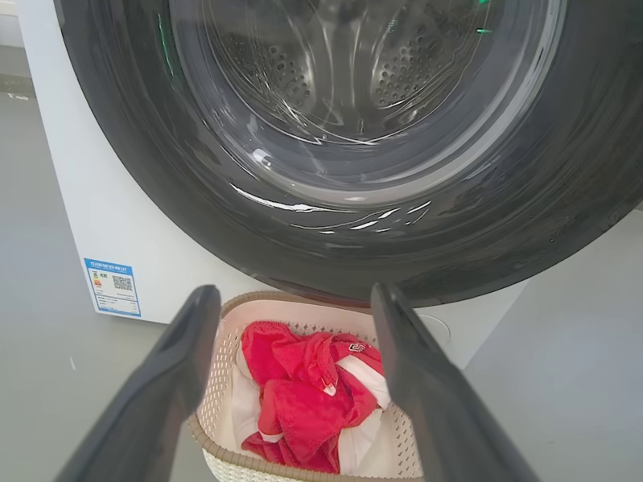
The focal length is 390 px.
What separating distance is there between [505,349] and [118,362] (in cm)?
68.4

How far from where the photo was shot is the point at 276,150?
0.445m

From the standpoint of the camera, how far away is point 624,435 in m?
0.645

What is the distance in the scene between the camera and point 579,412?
668mm

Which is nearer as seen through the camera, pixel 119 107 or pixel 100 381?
pixel 119 107

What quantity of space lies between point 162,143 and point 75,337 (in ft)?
1.299

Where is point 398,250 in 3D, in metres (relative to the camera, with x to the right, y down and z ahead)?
(0.084, 0.012, 0.431)

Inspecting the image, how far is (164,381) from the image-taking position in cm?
7.2

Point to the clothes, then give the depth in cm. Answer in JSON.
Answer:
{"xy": [307, 401], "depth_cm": 44.6}

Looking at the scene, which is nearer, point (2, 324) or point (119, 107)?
point (119, 107)

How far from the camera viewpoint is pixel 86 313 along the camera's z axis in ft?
2.063

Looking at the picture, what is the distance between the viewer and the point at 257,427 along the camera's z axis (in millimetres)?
490

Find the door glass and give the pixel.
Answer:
(360,71)

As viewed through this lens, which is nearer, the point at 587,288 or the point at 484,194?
the point at 484,194

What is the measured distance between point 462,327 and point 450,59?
0.371 metres

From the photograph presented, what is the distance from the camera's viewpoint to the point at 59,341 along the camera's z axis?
0.580 m

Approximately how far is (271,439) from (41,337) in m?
0.408

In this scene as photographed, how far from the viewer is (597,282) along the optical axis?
990 mm

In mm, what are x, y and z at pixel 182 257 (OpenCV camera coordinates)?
(-189, 23, 524)
